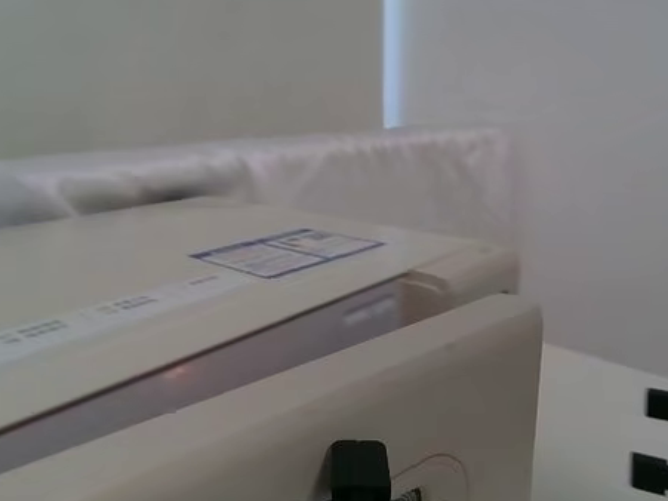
How much is the distance from the surface at (61,307) to the surface at (605,200), in millimeters? -> About 811mm.
How far is the surface at (616,349) away from the surface at (196,25), in millimeters? -> About 751mm.
quick check: the surface at (61,307) or the surface at (196,25) closer to cam? -> The surface at (61,307).
Which is the more distant of the surface at (353,186) and the surface at (605,200)? -> The surface at (605,200).
Range to the surface at (458,234), in millimeters? -> About 891mm.
Could you tell me how far apart the surface at (353,186) and the surface at (458,234) really are, in millimeters? -> About 263mm.
